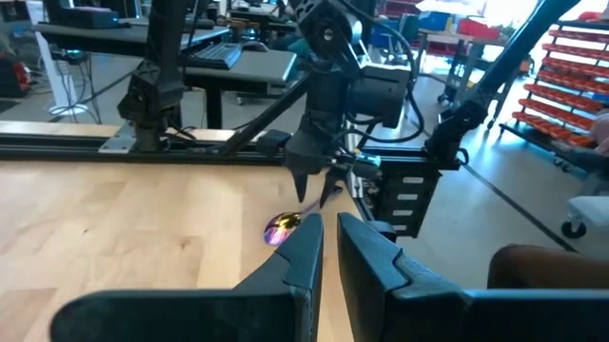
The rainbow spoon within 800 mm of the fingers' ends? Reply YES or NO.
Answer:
YES
